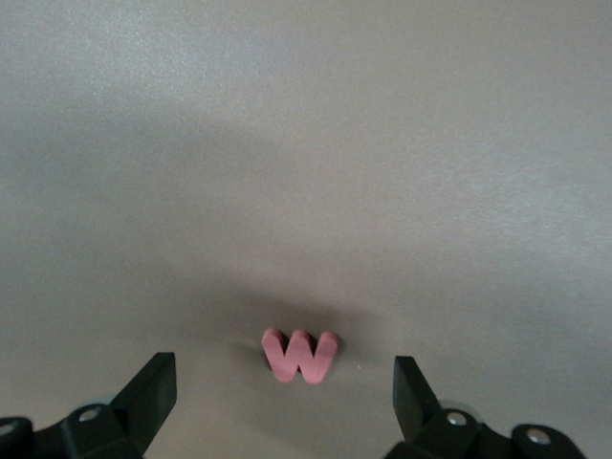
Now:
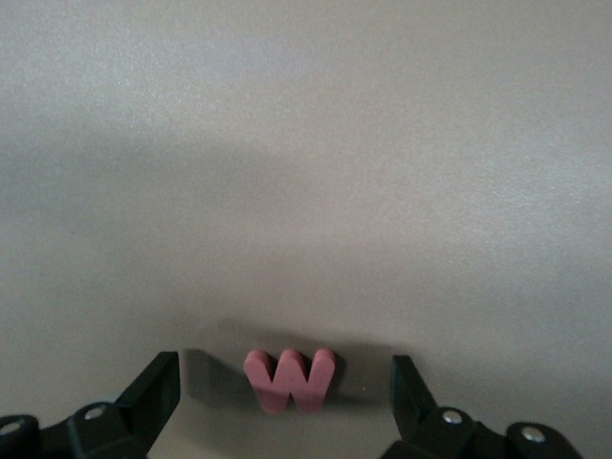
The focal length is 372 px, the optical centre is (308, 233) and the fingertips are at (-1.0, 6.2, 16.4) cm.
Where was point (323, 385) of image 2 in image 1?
[327, 361]
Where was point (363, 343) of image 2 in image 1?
[364, 329]
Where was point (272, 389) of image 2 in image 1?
[284, 362]
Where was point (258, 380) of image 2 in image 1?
[273, 353]
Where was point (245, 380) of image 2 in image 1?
[260, 351]
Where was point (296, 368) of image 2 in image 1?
[304, 346]
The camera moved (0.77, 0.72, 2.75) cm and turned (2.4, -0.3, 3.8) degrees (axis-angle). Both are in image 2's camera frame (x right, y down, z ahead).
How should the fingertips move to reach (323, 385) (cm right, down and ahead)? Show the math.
Same point in image 1: (327, 361)
Lens distortion: small
Without the rotation = (327, 361) rotated by (-2.4, 0.3, -3.8) degrees = (338, 377)
Shift in x = 338 - 323 = 15 px
Pixels from centre = 338 - 308 = 30 px
Depth = (focal length × move right - pixels from centre × move ahead) / shift = (372 × 0.77 - 30 × 2.75) / 15 = (286.44 - 82.5) / 15 = 203.94 / 15 = 13.6 cm
Right of the camera = (x - centre x) × depth / focal length = (323 - 308) × 13.6 / 372 = 0.5 cm
Down from the camera = (y - centre y) × depth / focal length = (385 - 233) × 13.6 / 372 = 5.6 cm
From the fingertips = (right, down, depth) - fingertips = (0.5, 5.6, 13.6) - (-1.0, 6.2, 16.4) = (1.5, -0.6, -2.8) cm
Between the fingers? maybe
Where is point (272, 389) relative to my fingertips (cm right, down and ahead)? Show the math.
Same point in image 1: (284, 362)
Lens distortion: small
Without the rotation = (284, 362) rotated by (-2.4, 0.3, -3.8) degrees = (295, 381)
Shift in x = 295 - 272 = 23 px
Pixels from centre = 295 - 308 = -13 px
Depth = (focal length × move right - pixels from centre × move ahead) / shift = (372 × 0.77 - (-13) × 2.75) / 23 = (286.44 - (-35.75)) / 23 = 322.19 / 23 = 14.0 cm
Right of the camera = (x - centre x) × depth / focal length = (272 - 308) × 14.0 / 372 = -1.4 cm
Down from the camera = (y - centre y) × depth / focal length = (389 - 233) × 14.0 / 372 = 5.9 cm
From the fingertips = (right, down, depth) - fingertips = (-1.4, 5.9, 14.0) - (-1.0, 6.2, 16.4) = (-0.4, -0.3, -2.4) cm
Between the fingers? yes
